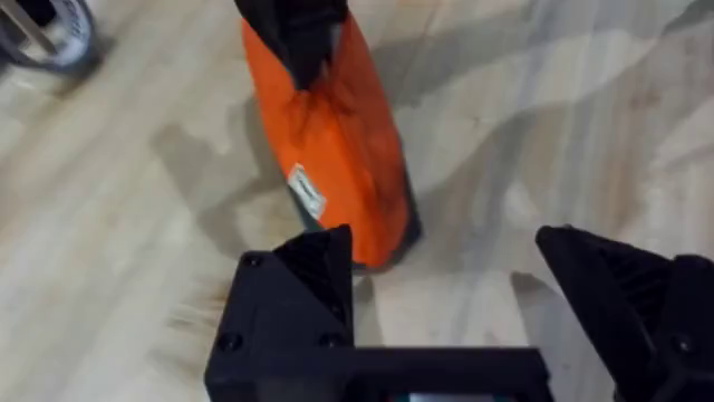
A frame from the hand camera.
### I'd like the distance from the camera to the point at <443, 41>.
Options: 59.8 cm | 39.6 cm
39.6 cm

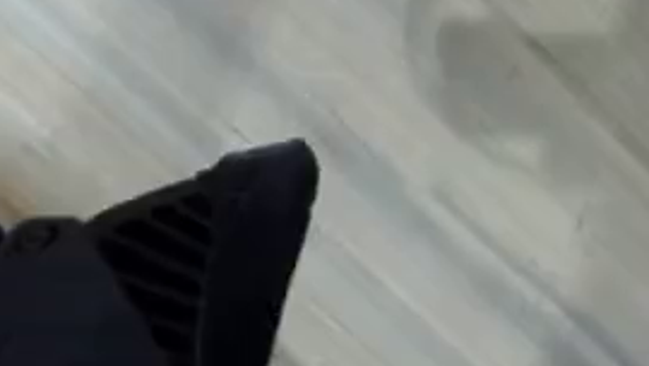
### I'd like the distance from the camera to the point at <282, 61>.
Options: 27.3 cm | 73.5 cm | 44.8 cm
44.8 cm

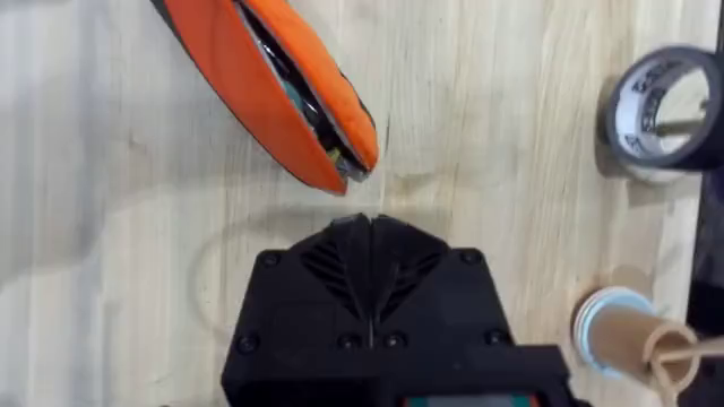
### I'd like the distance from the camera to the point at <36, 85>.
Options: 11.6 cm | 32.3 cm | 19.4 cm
32.3 cm

